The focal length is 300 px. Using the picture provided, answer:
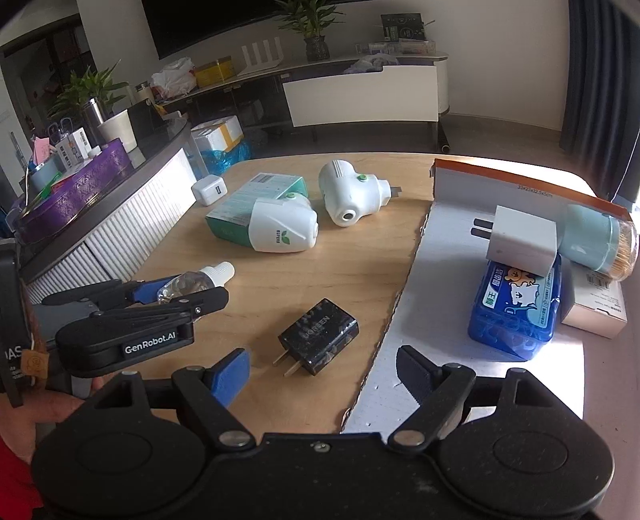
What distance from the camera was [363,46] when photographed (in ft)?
3.18

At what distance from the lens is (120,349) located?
12.5 cm

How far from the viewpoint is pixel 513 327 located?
0.15 m

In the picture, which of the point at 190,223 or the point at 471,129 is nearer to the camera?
the point at 190,223

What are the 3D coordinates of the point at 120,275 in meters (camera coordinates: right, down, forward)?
(-0.426, -0.011, 0.531)

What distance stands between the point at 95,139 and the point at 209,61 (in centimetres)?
119.3

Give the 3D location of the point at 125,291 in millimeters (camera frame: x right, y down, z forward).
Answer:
(-159, 9, 206)

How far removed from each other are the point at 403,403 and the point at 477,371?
2.11 inches

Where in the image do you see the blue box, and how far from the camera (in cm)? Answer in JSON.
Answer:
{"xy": [516, 304], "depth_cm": 16.0}

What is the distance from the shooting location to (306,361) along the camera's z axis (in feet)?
0.60

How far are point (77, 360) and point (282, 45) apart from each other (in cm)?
162.3

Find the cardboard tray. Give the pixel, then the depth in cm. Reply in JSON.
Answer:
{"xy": [448, 256], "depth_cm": 24.1}

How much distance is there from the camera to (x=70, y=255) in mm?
421

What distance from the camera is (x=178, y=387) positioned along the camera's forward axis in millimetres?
76

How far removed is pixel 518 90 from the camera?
3.360 ft

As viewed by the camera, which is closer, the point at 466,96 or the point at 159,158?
the point at 159,158

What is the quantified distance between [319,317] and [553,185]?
10.06 inches

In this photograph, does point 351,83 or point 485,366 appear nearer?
point 485,366

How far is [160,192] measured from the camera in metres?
0.57
